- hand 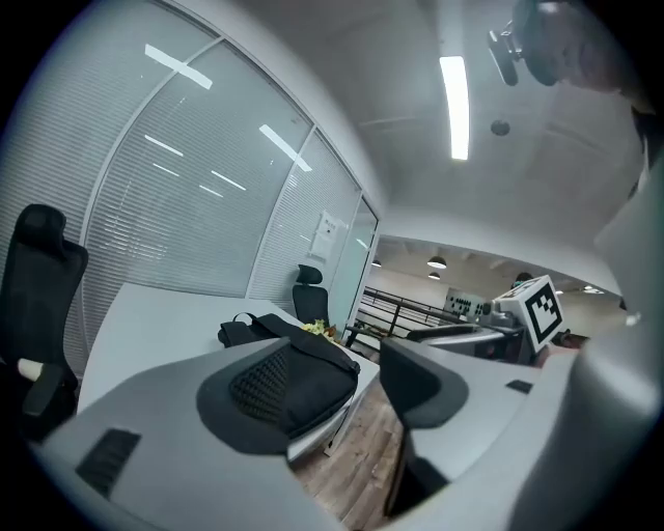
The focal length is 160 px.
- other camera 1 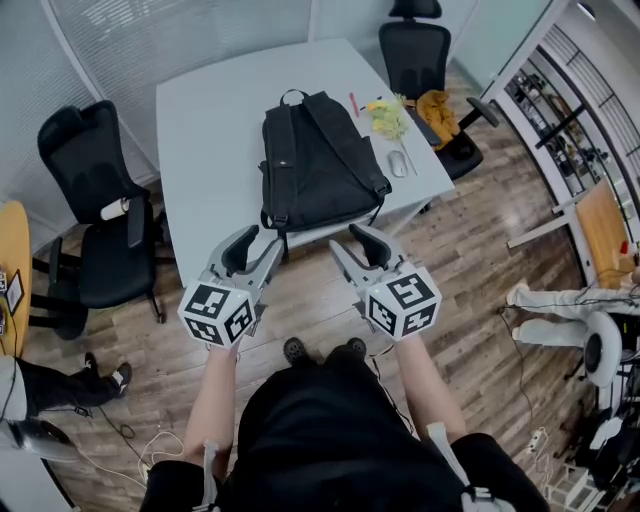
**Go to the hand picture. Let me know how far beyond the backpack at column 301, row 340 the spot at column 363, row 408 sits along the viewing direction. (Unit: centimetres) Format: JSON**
{"answer_cm": 77}

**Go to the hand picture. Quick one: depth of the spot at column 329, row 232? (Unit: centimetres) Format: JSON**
{"answer_cm": 173}

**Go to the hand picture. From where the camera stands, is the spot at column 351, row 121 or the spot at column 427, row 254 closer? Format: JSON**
{"answer": "spot at column 351, row 121"}

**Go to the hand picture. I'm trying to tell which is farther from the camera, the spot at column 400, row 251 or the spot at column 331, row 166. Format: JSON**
{"answer": "spot at column 400, row 251"}

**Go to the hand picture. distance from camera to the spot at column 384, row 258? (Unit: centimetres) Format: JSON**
{"answer_cm": 479}

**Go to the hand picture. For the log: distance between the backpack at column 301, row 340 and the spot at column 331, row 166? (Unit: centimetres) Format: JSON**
{"answer_cm": 168}

